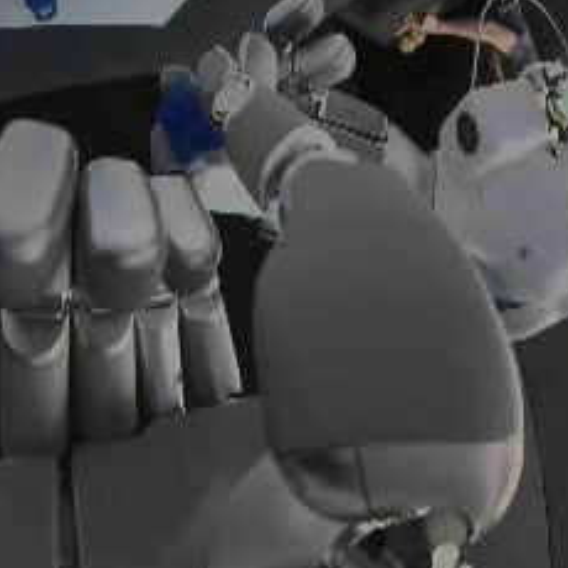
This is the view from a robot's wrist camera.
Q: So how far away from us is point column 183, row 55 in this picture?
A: roughly 410 mm
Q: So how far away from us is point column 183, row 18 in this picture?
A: roughly 312 mm
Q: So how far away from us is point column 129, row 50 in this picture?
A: roughly 305 mm
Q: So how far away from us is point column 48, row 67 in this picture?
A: roughly 232 mm
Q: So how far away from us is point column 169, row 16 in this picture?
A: roughly 274 mm
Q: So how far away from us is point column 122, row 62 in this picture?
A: roughly 319 mm
